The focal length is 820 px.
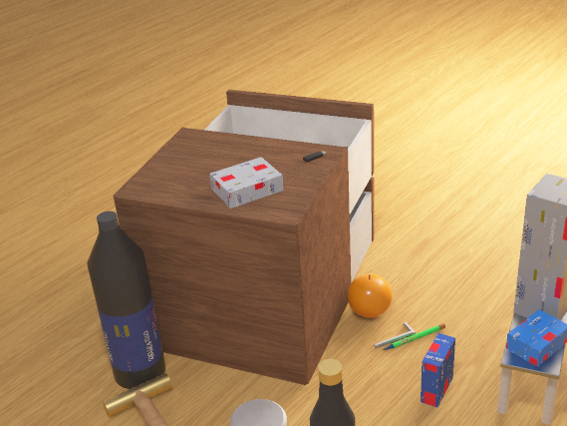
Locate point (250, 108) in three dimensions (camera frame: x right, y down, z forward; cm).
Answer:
(-6.3, -20.0, 157.7)

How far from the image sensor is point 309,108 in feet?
5.038

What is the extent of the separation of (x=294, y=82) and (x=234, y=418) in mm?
1304

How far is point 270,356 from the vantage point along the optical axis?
1.325m

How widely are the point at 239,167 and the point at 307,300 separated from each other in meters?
0.229

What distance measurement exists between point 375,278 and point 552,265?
336mm

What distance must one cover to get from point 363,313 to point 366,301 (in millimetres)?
27

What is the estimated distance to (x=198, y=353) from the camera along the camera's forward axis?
1.386 meters

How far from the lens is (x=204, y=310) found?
52.13 inches

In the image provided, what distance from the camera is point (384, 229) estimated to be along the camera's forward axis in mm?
1690

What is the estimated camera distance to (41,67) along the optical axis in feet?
8.427

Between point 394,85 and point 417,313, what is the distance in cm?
97.5

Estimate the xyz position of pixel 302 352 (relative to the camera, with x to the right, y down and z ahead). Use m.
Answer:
(0.030, 0.219, 1.294)

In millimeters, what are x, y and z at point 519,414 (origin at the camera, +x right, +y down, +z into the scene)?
(357, 305, 1253)

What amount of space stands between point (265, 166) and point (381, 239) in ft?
1.575

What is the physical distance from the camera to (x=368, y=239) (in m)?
1.616

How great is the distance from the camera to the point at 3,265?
1.668 metres

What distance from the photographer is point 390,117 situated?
2.118 meters
